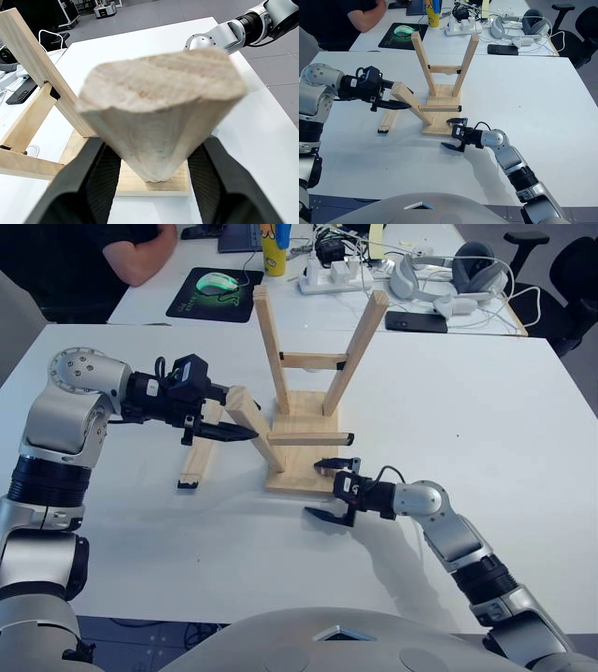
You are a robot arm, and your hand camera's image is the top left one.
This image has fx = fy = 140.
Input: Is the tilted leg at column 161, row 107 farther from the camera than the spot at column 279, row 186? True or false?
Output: false
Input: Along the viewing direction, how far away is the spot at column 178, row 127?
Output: 5.1 centimeters
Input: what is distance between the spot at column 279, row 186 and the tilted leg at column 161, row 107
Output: 25.4 centimeters
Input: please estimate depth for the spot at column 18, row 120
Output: 15.4 centimeters
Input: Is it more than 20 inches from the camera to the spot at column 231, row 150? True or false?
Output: false
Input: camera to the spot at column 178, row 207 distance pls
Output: 19.8 centimeters
